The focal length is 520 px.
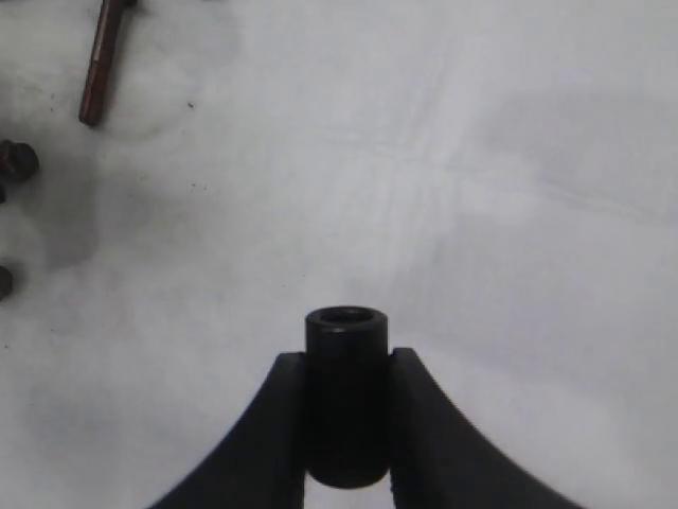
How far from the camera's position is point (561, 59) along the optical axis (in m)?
0.294

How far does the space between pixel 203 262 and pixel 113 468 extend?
4.05 inches

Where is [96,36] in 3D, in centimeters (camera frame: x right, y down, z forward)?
(-12.5, -9.9, 26.6)

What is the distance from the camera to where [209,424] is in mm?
250

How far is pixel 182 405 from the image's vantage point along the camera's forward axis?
0.251 m

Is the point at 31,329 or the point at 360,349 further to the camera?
the point at 31,329

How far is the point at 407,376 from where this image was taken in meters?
0.099

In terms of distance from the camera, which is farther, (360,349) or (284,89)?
(284,89)

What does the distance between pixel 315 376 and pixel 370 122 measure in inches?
7.70

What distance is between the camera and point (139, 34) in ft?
0.912

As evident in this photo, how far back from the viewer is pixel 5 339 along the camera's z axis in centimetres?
25.0

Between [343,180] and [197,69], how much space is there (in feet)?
0.321

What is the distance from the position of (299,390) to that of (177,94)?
0.220m

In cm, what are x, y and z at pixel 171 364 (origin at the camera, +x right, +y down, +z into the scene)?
(-8.4, 6.4, 25.3)

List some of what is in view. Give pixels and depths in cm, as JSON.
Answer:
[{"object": "black sleeve", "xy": [348, 330], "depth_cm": 10.4}]

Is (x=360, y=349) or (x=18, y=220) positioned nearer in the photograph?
(x=360, y=349)

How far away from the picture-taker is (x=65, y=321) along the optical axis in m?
0.253

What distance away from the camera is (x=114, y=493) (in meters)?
0.243
